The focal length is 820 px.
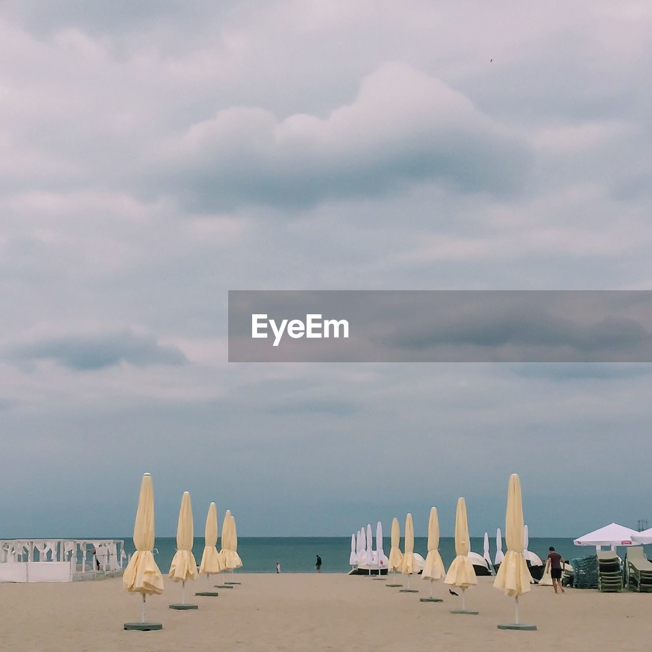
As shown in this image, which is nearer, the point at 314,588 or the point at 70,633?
the point at 70,633

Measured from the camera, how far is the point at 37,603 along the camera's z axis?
60.2ft

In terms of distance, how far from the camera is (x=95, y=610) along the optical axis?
16.6 meters

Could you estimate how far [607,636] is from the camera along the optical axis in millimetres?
12727

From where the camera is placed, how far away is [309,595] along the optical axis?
872 inches

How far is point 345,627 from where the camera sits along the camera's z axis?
1395 cm

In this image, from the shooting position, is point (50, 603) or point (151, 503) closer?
point (151, 503)

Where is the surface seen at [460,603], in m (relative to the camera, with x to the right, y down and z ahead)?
(3.08, 6.35, 18.88)

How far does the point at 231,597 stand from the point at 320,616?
209 inches

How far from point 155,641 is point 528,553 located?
1984 cm

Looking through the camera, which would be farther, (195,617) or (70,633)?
(195,617)

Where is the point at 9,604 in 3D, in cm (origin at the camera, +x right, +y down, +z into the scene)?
(-695, 612, 1814)

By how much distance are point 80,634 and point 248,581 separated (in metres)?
16.8

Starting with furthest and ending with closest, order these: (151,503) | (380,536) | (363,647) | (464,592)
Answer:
1. (380,536)
2. (464,592)
3. (151,503)
4. (363,647)

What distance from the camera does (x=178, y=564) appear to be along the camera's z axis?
52.6 ft

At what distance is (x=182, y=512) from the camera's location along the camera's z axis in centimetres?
1684

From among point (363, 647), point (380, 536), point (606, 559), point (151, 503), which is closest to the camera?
point (363, 647)

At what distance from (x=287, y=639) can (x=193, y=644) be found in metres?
1.46

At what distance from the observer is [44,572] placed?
2706 centimetres

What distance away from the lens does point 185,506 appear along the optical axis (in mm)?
16719

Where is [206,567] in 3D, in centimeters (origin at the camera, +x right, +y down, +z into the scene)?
(-305, 615, 2103)

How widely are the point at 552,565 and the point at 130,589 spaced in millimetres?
12827

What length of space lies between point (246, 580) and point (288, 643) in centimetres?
1846
